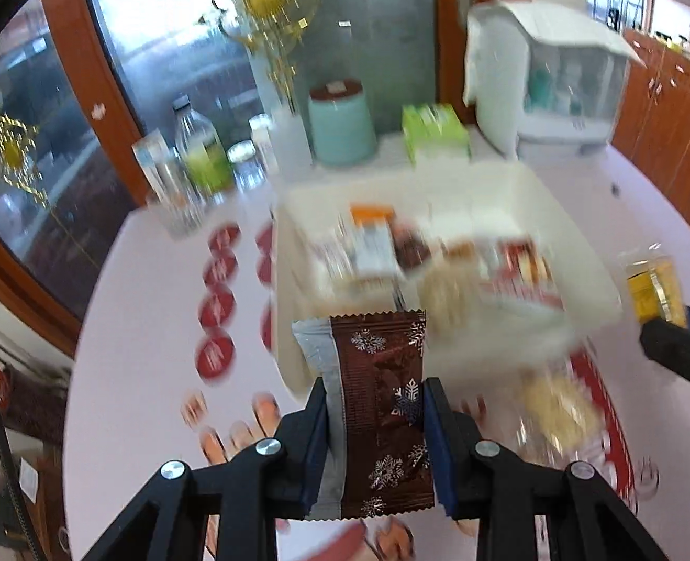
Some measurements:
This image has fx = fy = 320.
What distance separates the green box at (x=434, y=129) from the camera? (in mm) A rough figure will do. Spell it out.
Four hundred sixty-six millimetres.
camera to the teal canister at (x=340, y=121) longer than camera to the pink printed tablecloth at (x=155, y=360)? Write 1 for yes and 0 for no.
1
Determine whether the spot at (x=369, y=96) or the white bin at (x=547, y=213) is closer to the camera.
The white bin at (x=547, y=213).
Which of these is closer to the viewer: the spot at (x=314, y=163) or the bin stand bottles at (x=202, y=150)?
The bin stand bottles at (x=202, y=150).
Estimate how far from the lens the spot at (x=168, y=350) is. (in mm) A rough figure will do. Spell it out.
Three hundred seventy-four millimetres.
Give me the depth of the white appliance at (x=552, y=87). (in mm) A rough figure will do. Spell it out.
Three hundred ninety-eight millimetres.
Can you tell me whether the spot at (x=368, y=413) or the spot at (x=594, y=153) is closer to the camera?
The spot at (x=368, y=413).
Checking: how far is the spot at (x=539, y=254) from my camera right now? (in mm) A rough figure will do. Spell it out.
Two hundred ninety-two millimetres.
